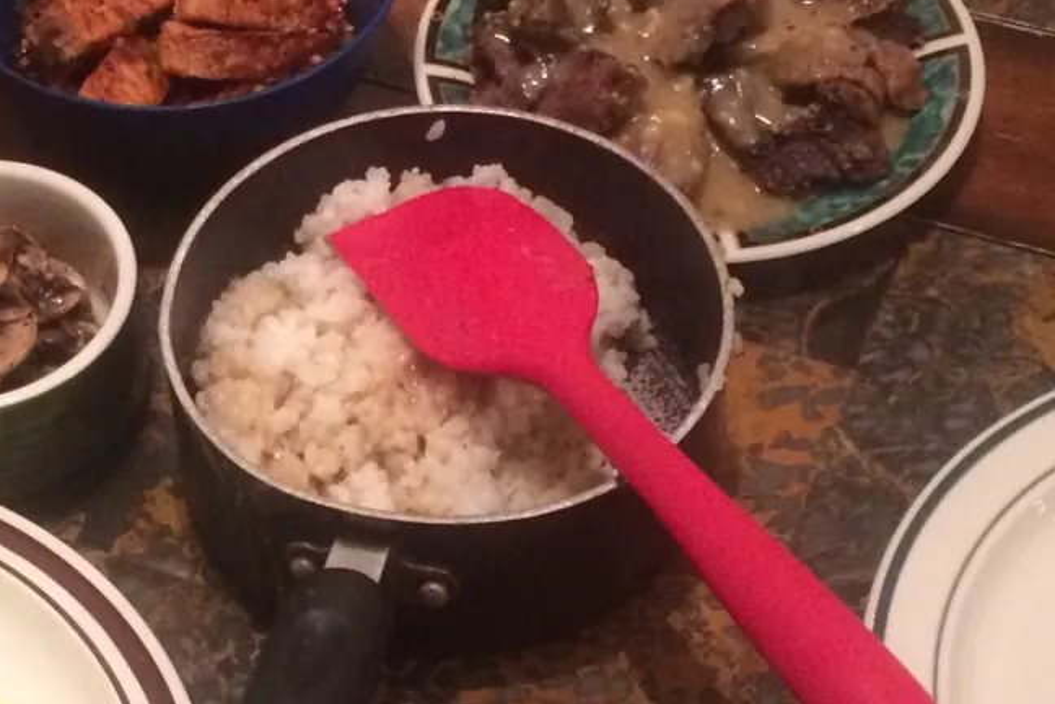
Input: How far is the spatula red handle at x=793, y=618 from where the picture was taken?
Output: 56.9 cm.
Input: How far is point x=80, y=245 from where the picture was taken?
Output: 74.8 cm.
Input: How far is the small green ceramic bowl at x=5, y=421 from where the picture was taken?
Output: 69.1 cm.
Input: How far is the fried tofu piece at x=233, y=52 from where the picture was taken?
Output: 79.7 cm.
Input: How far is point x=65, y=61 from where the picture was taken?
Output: 80.4 cm.
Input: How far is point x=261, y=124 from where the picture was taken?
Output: 77.5 cm.
